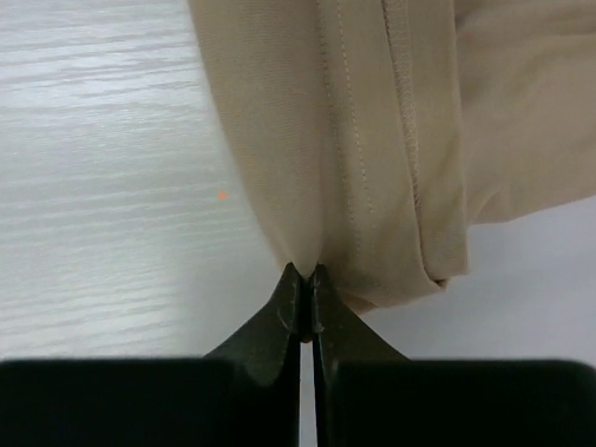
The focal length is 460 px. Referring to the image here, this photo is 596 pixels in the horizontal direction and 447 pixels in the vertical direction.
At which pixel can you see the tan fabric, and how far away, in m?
(349, 84), 0.162 m

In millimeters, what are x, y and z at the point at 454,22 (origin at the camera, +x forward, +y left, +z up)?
(163, -57, 73)

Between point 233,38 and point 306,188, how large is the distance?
2.27 inches

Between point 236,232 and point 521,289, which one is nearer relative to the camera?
point 236,232

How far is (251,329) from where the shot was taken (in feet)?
0.32

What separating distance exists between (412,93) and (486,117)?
0.03m

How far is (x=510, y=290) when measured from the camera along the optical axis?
0.19 metres

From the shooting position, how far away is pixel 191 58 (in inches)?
6.28

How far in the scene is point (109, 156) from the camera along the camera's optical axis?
6.21 inches

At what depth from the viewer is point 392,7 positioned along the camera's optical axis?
15.8 centimetres

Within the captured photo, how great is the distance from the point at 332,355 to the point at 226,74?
0.11 meters

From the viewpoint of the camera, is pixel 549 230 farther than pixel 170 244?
Yes

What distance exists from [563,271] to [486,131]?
7.2 cm

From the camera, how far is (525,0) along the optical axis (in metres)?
0.17

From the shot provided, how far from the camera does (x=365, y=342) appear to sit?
8.9cm

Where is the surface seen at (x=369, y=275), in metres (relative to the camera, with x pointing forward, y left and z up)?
(0.168, -0.026, -0.019)

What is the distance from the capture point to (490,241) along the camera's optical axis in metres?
0.18
